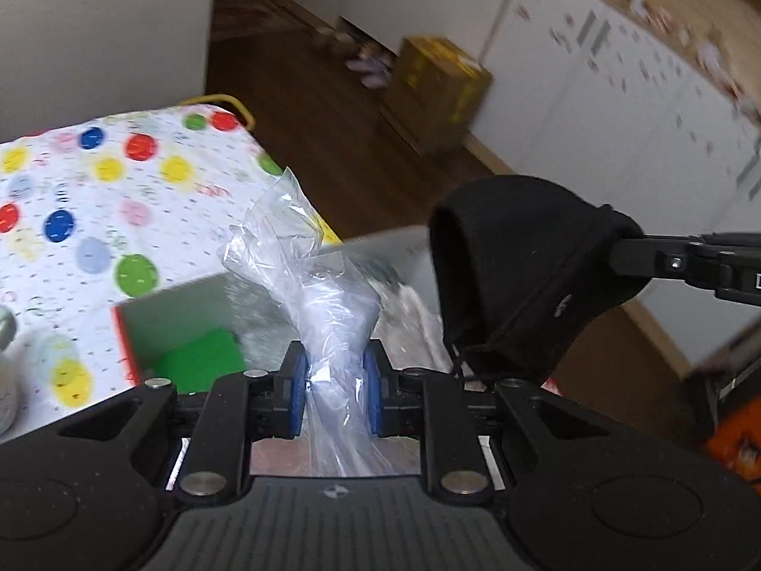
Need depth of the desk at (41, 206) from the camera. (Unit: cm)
approximately 42.6 centimetres
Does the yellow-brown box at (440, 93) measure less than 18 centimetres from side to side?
no
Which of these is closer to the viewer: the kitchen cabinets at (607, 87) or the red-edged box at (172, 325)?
the red-edged box
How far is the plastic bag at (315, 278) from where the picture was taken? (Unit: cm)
approximately 17.2 centimetres
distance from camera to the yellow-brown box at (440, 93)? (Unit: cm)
approximately 173.0 centimetres
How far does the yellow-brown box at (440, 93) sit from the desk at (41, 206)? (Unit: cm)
approximately 162.0 centimetres
